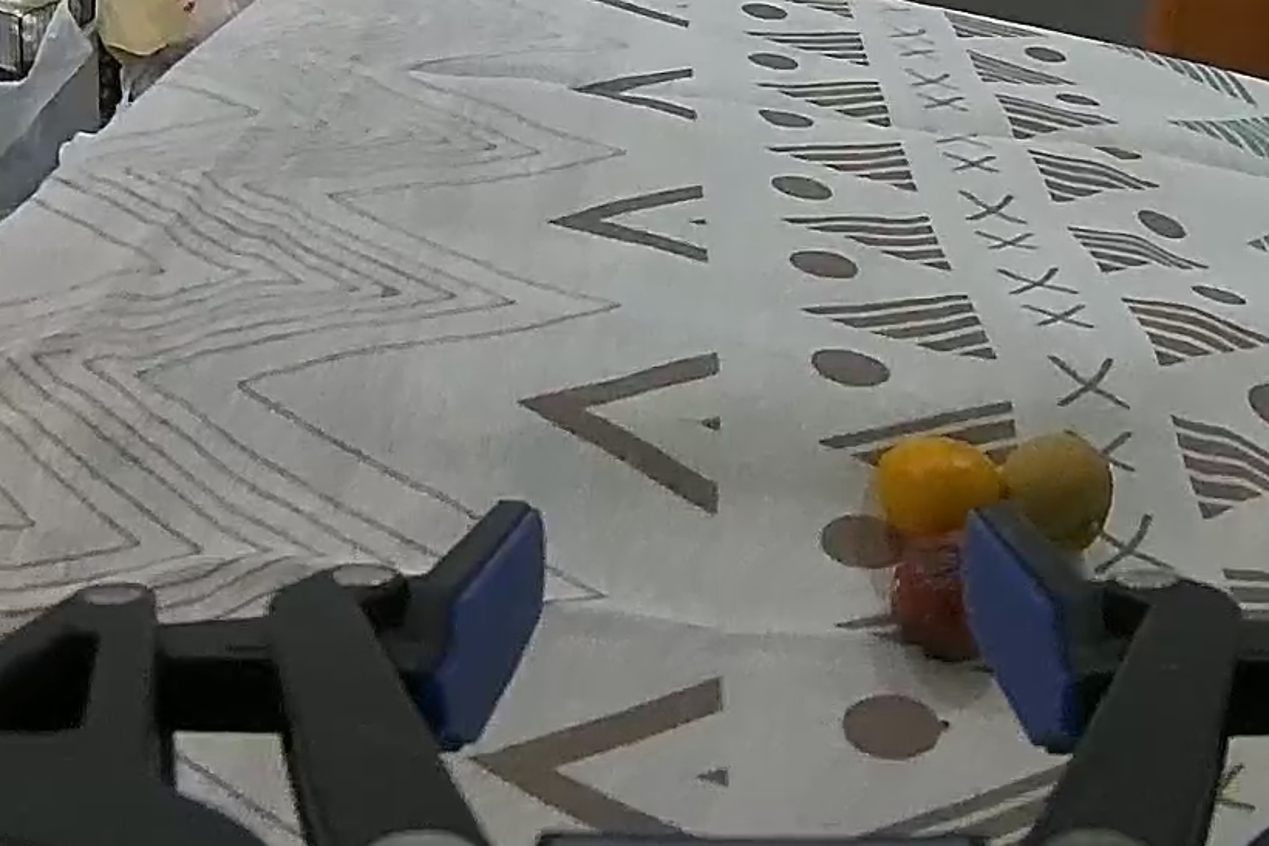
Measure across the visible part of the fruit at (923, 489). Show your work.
Real span ≈ 2.4 cm
Edges: (884, 519), (977, 449)
Apparent span = √((977 − 884)² + (519 − 449)²) = 116 px
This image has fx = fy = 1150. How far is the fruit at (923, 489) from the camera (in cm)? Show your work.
Depth = focal length × real span ÷ apparent span = 1150 × 2.4 ÷ 116 = 23.8 cm
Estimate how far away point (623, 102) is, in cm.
38.1
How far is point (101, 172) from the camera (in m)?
0.29
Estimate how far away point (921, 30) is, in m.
0.49
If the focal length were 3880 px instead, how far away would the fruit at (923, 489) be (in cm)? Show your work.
Depth = focal length × real span ÷ apparent span = 3880 × 2.4 ÷ 116 = 80.3 cm
